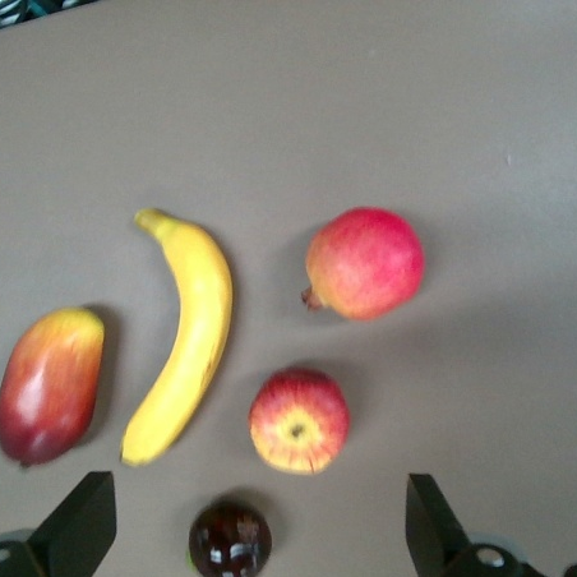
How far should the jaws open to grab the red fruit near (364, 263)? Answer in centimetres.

8 centimetres

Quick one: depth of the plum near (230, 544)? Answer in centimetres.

34 centimetres

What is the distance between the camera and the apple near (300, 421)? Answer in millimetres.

323 millimetres

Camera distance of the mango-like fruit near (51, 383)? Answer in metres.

0.34 metres

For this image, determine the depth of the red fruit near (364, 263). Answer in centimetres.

30 centimetres

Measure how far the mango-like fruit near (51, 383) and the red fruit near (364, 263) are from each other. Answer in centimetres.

23 centimetres

